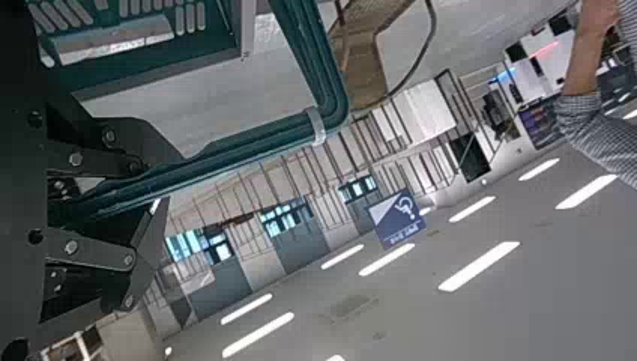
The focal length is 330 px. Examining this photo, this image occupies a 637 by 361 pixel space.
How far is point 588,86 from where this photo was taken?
2.692ft

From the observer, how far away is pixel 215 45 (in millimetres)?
558

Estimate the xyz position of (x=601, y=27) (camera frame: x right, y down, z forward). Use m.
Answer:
(0.660, -0.369, 0.762)

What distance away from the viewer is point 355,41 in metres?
1.689

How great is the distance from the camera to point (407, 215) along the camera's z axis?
3.870m

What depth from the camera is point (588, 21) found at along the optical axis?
0.767 metres

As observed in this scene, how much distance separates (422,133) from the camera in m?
5.236

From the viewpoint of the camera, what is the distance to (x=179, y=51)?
545 millimetres

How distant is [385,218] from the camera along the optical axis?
3776 millimetres

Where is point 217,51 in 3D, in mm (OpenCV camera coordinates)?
(-177, -228, 557)
